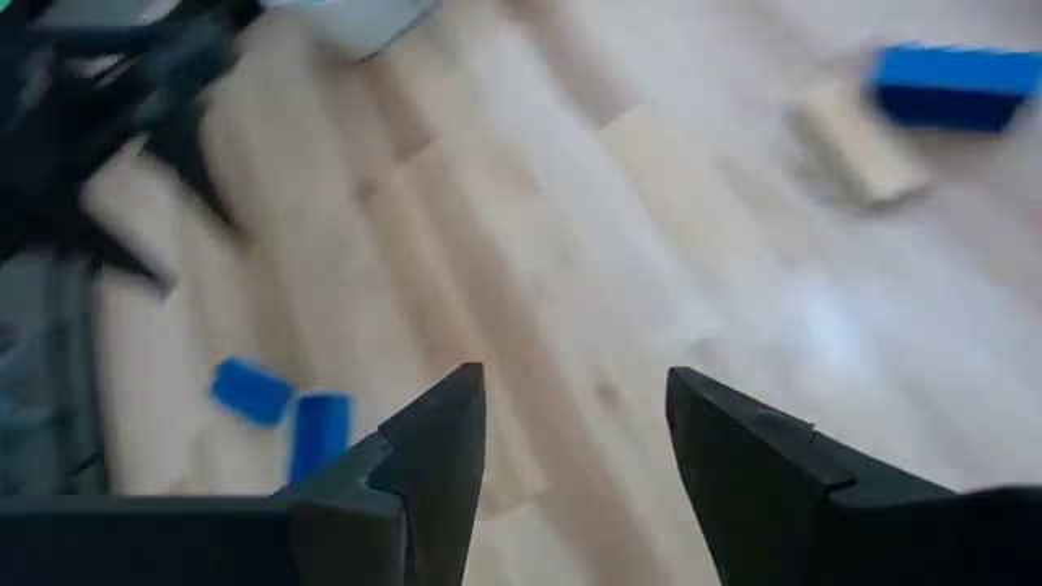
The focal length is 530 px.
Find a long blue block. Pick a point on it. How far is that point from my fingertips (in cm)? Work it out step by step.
Where the fingertips would meet: at (579, 386), depth ~ 10.9 cm
Long blue block: at (956, 88), depth ~ 23.5 cm
Ahead = object depth - fingertip depth = 23.5 - 10.9 = 12.6 cm
Right of the fingertips ~ 18.3 cm
Down from the fingertips ~ -11.3 cm
Distance = sqrt(ahead**2 + right**2 + down**2) = sqrt(12.6**2 + 18.3**2 + (-11.3)**2) = 24.9 cm
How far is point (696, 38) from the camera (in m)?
0.33
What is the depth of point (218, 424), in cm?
41.8
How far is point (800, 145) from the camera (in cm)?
28.8
